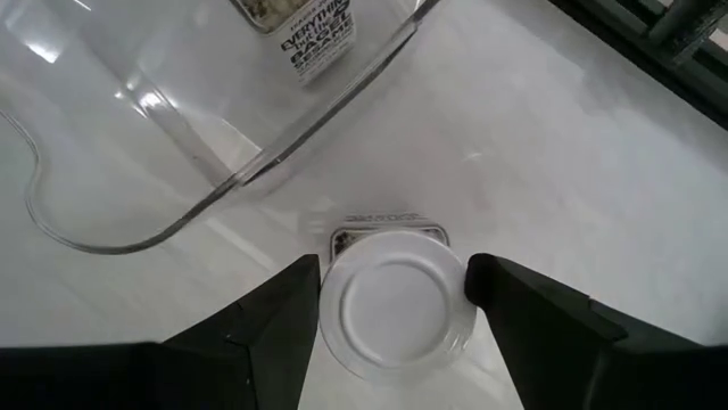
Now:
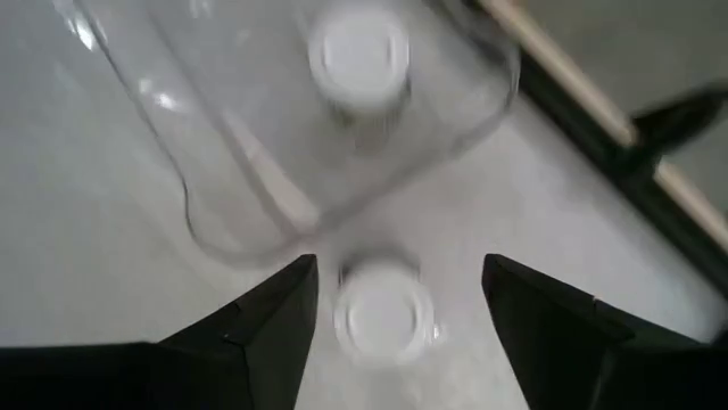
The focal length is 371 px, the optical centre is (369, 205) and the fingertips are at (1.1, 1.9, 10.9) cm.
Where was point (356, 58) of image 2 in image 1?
out of view
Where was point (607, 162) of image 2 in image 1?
[642, 36]
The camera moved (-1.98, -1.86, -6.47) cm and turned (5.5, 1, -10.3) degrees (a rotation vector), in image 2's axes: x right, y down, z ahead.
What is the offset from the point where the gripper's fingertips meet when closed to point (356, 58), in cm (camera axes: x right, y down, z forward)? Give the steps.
In image 1: out of view, so can't triangulate
Depth ~ 16.0 cm
Right of the camera = (x - centre x) * depth / focal length = (356 - 369) * 16.0 / 371 = -0.6 cm
Down from the camera = (y - centre y) * depth / focal length = (58 - 205) * 16.0 / 371 = -6.3 cm
Offset = (right, down, depth) - fingertips = (-0.6, -6.3, 16.0) - (1.1, 1.9, 10.9) = (-1.7, -8.2, 5.1) cm
Would the fingertips close on that exact spot? no
